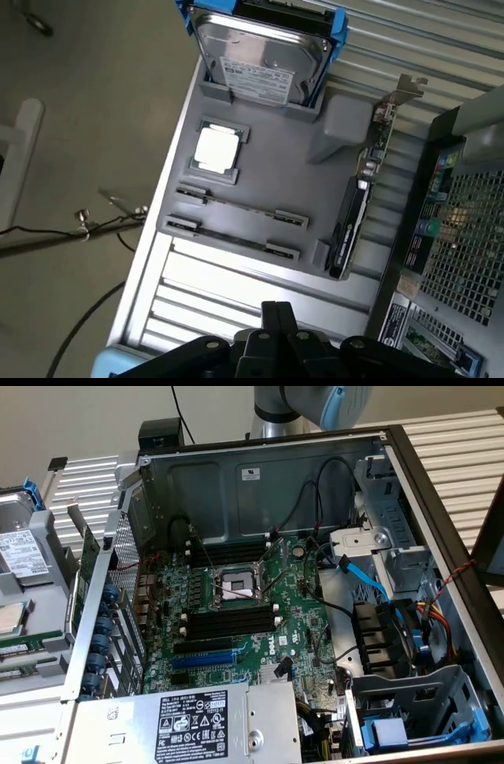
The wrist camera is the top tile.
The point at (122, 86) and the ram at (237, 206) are 1.109 m apart.
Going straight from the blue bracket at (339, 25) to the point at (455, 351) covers 0.235 m.
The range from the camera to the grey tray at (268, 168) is 0.344 m.
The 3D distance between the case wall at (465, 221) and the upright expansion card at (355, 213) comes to 0.090 m.
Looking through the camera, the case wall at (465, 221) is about 0.255 m away.
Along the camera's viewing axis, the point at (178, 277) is 0.350 m out.
